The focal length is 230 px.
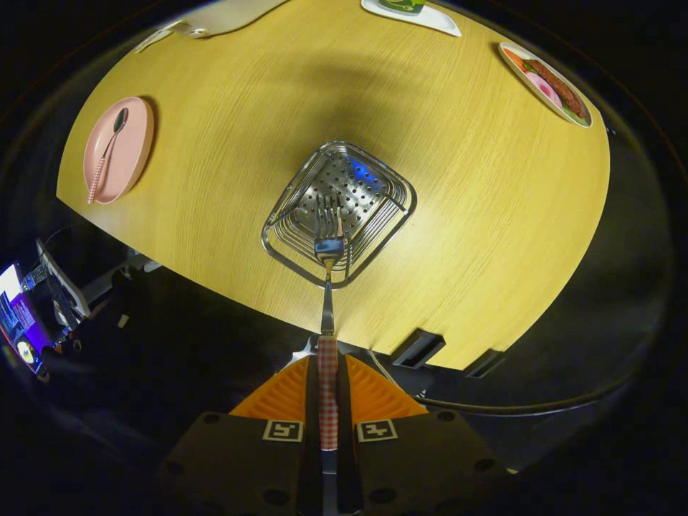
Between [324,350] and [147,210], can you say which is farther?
[147,210]

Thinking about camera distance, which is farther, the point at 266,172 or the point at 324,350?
the point at 266,172

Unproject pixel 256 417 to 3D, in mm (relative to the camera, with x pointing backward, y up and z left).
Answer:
(-67, -72, 34)

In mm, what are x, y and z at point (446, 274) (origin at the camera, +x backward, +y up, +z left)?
(-268, -22, -125)

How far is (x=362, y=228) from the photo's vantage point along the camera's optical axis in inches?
9.77

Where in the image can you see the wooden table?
[239,158]

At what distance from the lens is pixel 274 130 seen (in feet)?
0.677

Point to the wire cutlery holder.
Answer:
(339,211)

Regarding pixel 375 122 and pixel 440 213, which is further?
pixel 440 213

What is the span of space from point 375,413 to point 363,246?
20.1cm

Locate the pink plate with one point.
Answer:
(131,154)

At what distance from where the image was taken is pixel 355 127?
0.203 metres

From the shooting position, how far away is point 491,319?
0.296 meters

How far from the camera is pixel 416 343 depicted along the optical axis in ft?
0.991

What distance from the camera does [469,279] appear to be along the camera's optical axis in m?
0.269

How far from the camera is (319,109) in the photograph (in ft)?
0.640

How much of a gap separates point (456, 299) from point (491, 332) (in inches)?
4.68

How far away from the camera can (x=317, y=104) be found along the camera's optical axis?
193mm

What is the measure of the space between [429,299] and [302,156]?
245 mm

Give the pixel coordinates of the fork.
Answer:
(328, 287)

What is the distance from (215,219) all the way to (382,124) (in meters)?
0.229
